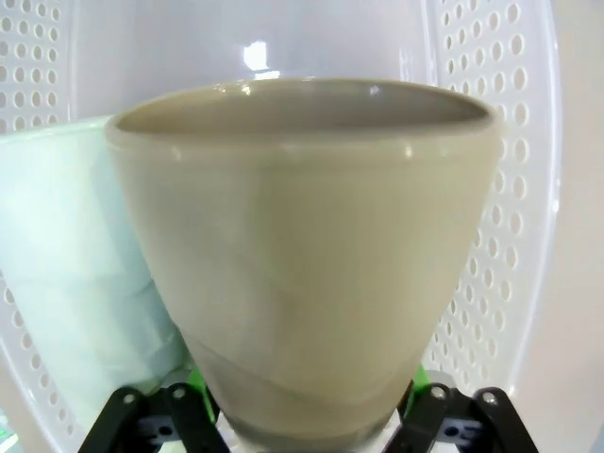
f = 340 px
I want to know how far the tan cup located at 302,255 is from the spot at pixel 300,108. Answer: About 7.7 cm apart.
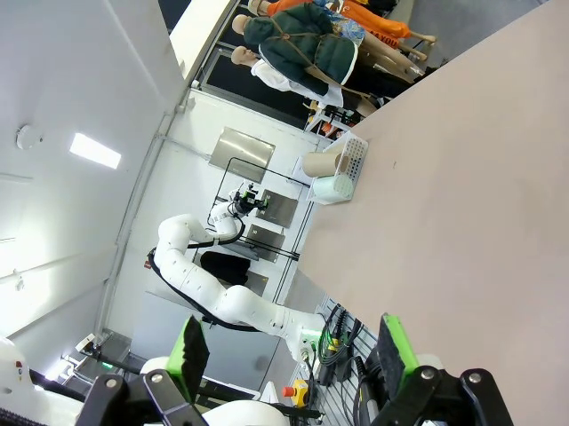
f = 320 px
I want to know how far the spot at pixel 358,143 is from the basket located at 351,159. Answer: About 6.3 cm apart.
